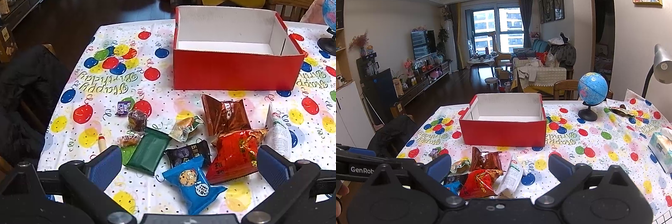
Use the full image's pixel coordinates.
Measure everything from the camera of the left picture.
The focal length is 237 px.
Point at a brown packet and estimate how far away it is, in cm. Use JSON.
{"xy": [225, 113], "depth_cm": 41.2}
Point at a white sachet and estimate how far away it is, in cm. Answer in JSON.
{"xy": [278, 132], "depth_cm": 36.9}
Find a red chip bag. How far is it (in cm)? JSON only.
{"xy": [234, 154], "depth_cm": 33.6}
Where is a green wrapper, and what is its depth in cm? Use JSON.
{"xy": [149, 145], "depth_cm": 40.0}
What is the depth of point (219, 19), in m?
0.617
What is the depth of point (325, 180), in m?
0.083
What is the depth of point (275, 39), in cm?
61.1
